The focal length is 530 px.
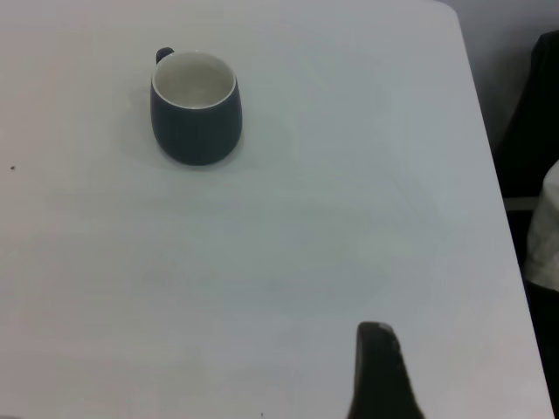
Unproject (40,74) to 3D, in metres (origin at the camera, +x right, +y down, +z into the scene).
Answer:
(-0.266, -0.159, 0.609)

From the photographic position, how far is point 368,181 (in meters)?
0.56

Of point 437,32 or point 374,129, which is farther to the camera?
point 437,32

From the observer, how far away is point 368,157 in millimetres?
579

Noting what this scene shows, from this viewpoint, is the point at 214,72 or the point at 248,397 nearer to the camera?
the point at 248,397

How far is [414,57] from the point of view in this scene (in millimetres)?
664

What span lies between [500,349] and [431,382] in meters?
0.07

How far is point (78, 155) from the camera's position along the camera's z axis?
1.823 feet

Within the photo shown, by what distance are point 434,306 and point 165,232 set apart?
26.4 centimetres

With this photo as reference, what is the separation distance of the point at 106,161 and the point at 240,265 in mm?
183

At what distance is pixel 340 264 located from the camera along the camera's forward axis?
1.675ft

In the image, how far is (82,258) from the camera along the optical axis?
0.50 metres

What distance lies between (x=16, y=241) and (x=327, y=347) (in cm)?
30.5

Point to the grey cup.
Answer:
[196,106]

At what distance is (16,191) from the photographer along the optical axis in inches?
20.84

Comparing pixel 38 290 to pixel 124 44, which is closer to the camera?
pixel 38 290

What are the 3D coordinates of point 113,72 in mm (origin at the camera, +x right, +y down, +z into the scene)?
(-187, -163, 618)

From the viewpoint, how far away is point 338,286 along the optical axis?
1.636ft
